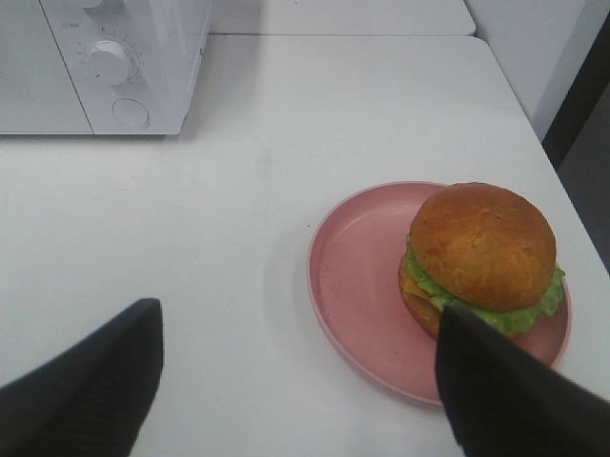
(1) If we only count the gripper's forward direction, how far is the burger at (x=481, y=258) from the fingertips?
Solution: around 18.6 cm
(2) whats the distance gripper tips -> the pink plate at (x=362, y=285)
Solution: around 28.8 cm
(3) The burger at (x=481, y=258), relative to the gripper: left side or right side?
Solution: right
